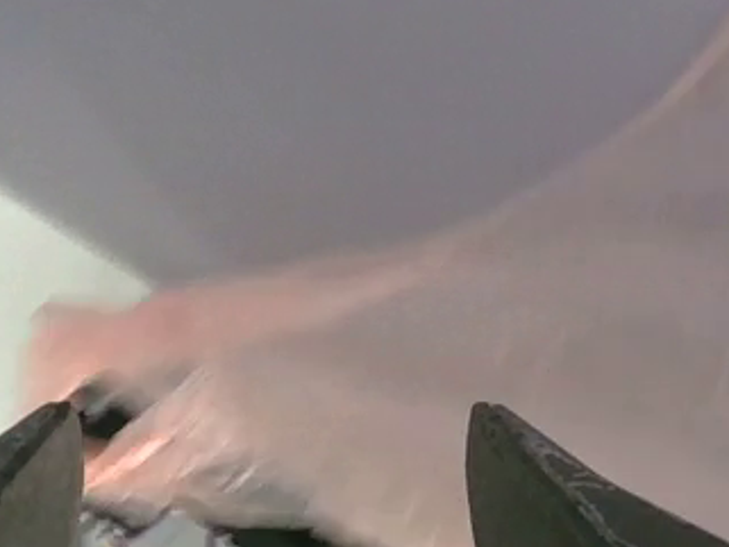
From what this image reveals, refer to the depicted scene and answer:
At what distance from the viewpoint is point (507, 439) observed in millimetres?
127

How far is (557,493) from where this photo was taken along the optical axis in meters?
0.105

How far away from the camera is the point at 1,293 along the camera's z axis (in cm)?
34.7

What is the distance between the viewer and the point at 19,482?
0.355 feet
